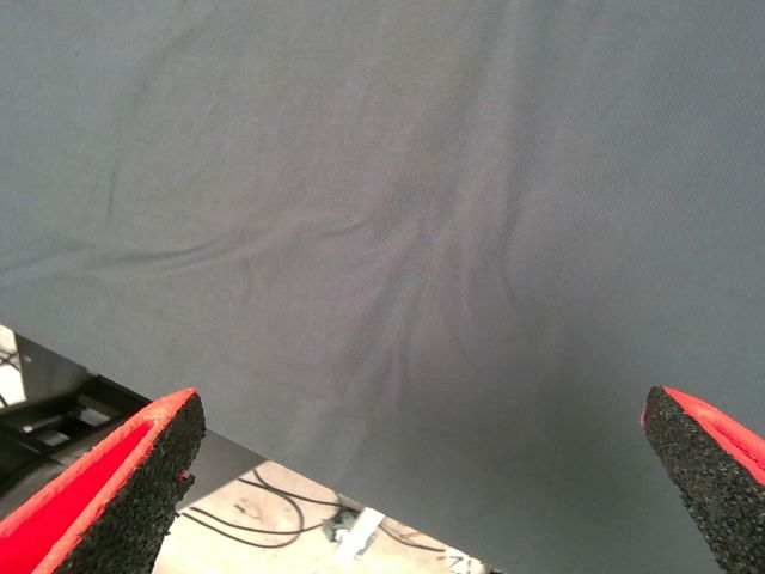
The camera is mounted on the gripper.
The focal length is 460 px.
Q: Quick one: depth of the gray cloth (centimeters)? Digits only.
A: 21.9
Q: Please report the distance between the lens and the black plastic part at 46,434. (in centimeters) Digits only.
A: 64.5
